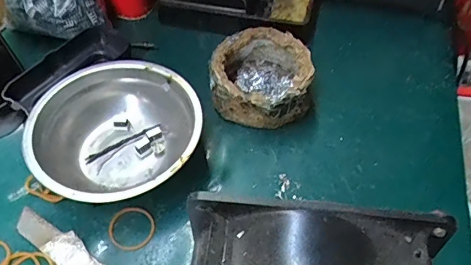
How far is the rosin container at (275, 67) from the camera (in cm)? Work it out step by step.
Opposite edges: (209, 75), (314, 75)
Real size ≈ 9.0 cm
Size in the image = 314 − 209 = 105 px
Focal length ≈ 440 px
Distance from the camera = focal length × real size / size in the image = 440 × 9.0 / 105 = 37.7 cm
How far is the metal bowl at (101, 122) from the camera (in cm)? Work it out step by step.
Opposite edges: (24, 128), (202, 128)
Real size ≈ 13.8 cm
Size in the image = 202 − 24 = 178 px
Distance from the camera = focal length × real size / size in the image = 440 × 13.8 / 178 = 34.1 cm
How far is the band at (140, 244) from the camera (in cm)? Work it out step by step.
Opposite edges: (108, 229), (155, 229)
Real size ≈ 3.4 cm
Size in the image = 155 − 108 = 47 px
Distance from the camera = focal length × real size / size in the image = 440 × 3.4 / 47 = 31.8 cm
